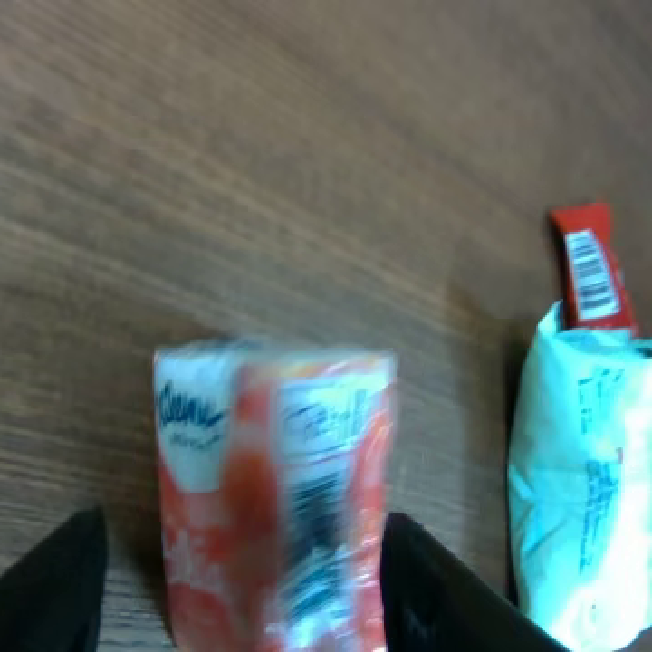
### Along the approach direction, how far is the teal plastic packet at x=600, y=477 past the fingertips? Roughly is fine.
approx. 7 cm

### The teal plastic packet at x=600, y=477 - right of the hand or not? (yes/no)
yes

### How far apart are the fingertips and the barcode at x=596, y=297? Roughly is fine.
approx. 18 cm

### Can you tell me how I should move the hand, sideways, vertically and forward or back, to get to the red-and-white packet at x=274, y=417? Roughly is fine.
0 cm to the right / 2 cm up / 0 cm forward

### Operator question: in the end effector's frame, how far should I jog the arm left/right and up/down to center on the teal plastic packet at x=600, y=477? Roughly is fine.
11 cm to the right / 5 cm down

